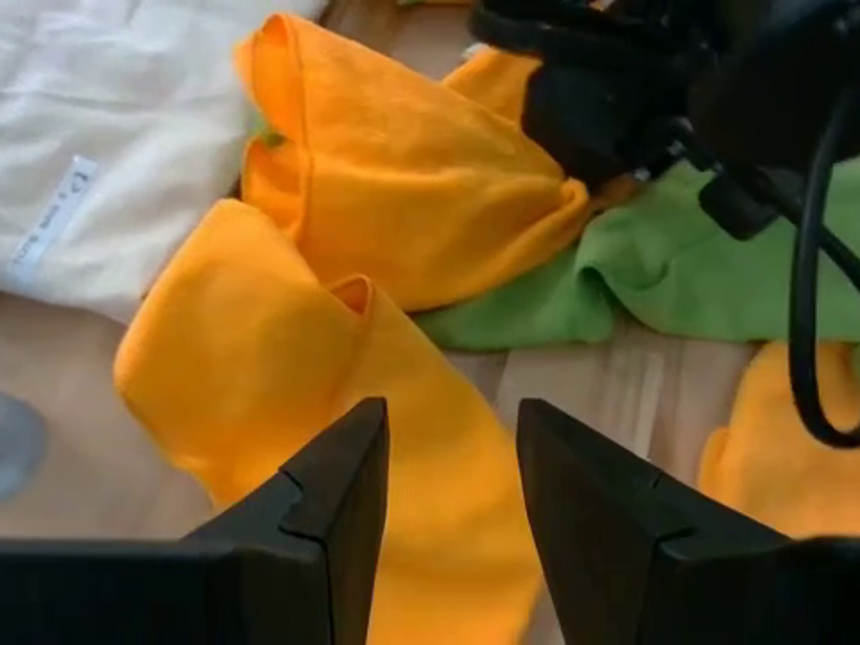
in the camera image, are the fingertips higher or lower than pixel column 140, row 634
higher
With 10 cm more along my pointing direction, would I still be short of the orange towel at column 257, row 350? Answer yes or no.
yes
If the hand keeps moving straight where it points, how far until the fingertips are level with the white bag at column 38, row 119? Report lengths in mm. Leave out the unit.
238
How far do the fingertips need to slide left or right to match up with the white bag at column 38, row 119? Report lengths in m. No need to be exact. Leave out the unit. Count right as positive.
-0.21
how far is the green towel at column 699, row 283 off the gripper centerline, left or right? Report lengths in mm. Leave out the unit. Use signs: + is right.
163
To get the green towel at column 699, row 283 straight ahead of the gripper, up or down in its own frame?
down
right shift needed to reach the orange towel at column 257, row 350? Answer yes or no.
no
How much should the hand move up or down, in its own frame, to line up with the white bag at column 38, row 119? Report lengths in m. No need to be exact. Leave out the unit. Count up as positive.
0.06
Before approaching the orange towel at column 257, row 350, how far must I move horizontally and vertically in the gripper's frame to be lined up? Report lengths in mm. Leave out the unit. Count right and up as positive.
[-81, -47]
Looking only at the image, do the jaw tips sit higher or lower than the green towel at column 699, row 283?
lower
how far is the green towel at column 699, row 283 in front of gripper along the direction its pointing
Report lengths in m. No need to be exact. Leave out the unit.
0.24
